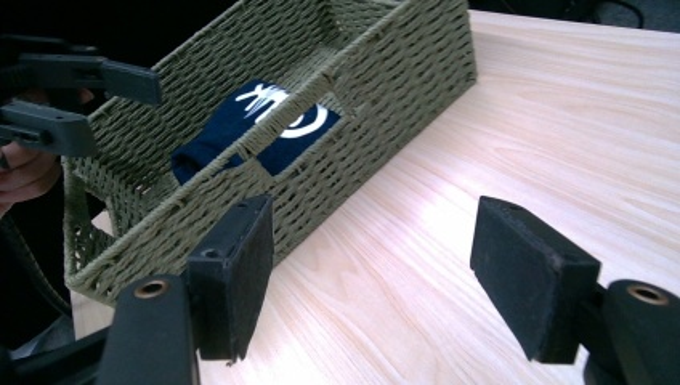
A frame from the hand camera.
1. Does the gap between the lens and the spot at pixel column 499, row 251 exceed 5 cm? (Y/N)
Y
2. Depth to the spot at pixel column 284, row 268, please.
Roughly 31.9 cm.
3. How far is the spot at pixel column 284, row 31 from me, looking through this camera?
About 48.5 cm.
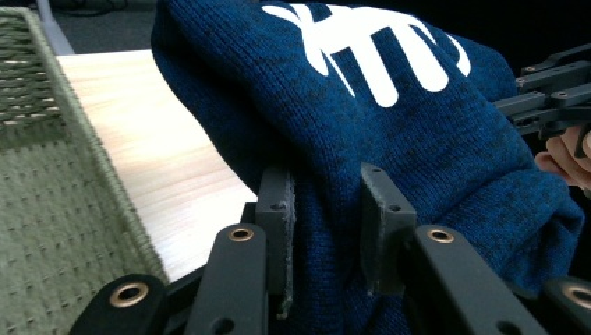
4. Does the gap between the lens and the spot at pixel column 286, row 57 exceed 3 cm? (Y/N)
Y
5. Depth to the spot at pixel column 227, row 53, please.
Roughly 8.1 cm.
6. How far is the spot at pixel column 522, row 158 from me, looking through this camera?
About 13.4 cm.
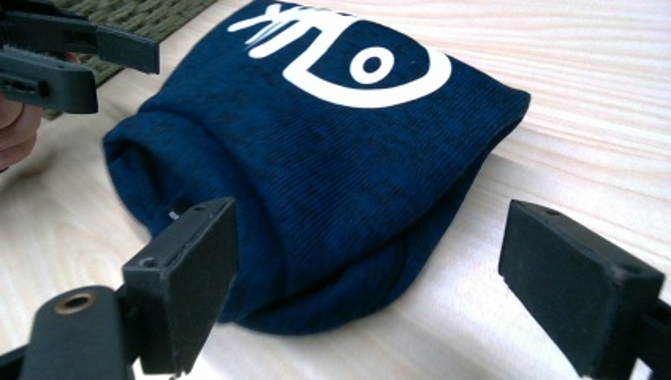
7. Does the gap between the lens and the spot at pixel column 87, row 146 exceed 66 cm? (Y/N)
N
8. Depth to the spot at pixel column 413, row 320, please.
Roughly 14.1 cm.
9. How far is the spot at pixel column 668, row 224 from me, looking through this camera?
About 13.7 cm.
